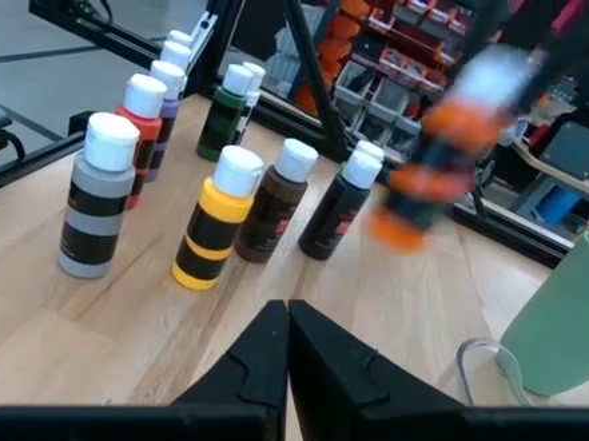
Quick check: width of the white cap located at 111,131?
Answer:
Width-wise, the white cap located at 111,131 comes in at 25 mm.
